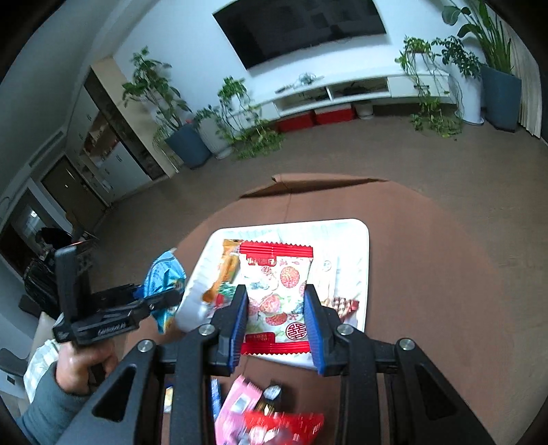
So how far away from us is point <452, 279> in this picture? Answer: Around 17.1cm.
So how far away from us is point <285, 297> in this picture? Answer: Around 11.8cm.
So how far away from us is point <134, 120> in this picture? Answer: Around 185.6cm.
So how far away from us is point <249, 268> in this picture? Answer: Around 12.0cm.
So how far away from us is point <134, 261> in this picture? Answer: Around 155.8cm.
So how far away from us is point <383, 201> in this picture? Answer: Around 28.3cm.
